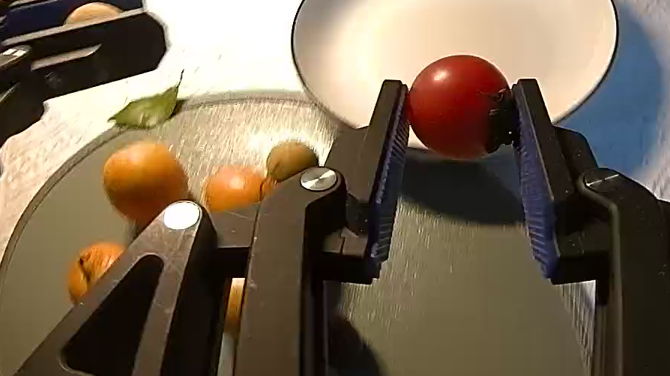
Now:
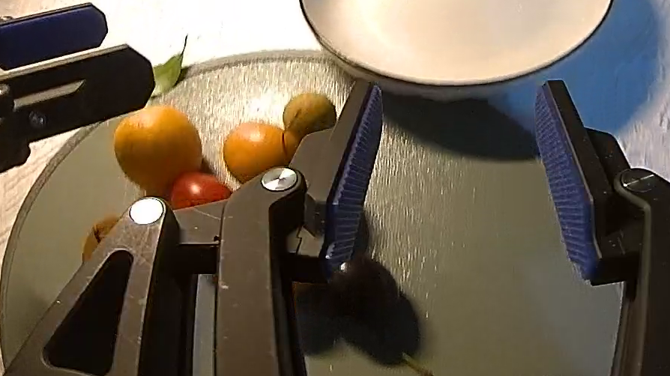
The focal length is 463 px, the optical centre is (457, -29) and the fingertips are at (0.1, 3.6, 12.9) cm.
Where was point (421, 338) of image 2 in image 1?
out of view
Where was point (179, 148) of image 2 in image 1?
[167, 183]
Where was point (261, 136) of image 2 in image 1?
[242, 183]
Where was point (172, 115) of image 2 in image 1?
[161, 151]
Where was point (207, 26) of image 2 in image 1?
[207, 56]
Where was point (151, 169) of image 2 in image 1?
[140, 202]
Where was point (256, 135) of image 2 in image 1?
[237, 182]
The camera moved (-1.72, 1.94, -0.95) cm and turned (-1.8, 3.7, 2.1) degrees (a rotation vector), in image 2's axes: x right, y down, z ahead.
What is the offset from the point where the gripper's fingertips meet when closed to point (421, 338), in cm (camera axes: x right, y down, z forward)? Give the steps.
Same point in image 1: out of view, so can't triangulate
Depth ≈ 13.1 cm
Right of the camera ≈ -1.3 cm
Down from the camera ≈ 13.6 cm
Offset = (right, down, depth) - fingertips = (-1.3, 13.6, 13.1) - (0.1, 3.6, 12.9) = (-1.4, 10.0, 0.2) cm
Between the fingers? no
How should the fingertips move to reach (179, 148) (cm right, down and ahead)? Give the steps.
Same point in image 1: (167, 183)
Lens distortion: too large to triangulate
Depth ≈ 16.3 cm
Right of the camera ≈ -12.0 cm
Down from the camera ≈ 7.7 cm
Offset = (right, down, depth) - fingertips = (-12.0, 7.7, 16.3) - (0.1, 3.6, 12.9) = (-12.1, 4.1, 3.4) cm
Between the fingers? no
